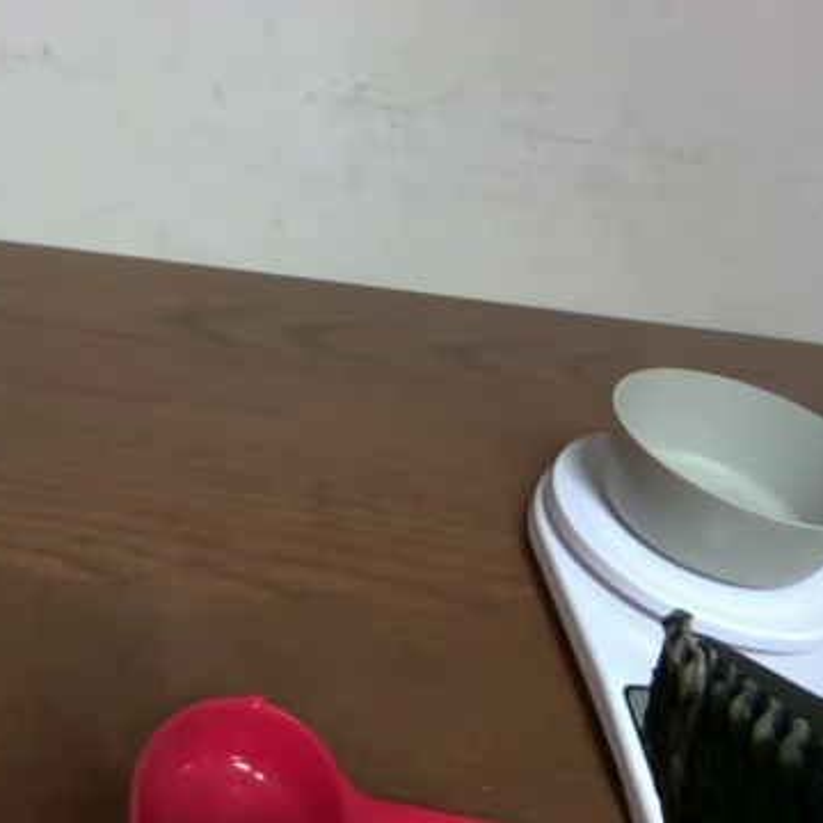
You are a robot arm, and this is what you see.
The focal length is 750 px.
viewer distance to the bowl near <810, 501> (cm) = 34.4
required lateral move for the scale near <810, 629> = right
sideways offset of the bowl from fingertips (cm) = 23.6 right
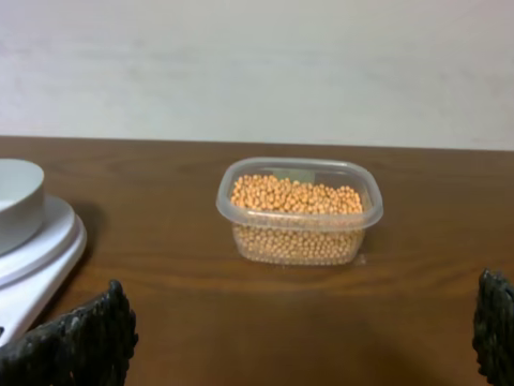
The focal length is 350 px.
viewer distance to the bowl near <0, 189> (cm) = 34.2
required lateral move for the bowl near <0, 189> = left
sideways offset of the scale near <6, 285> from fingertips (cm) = 23.8 left
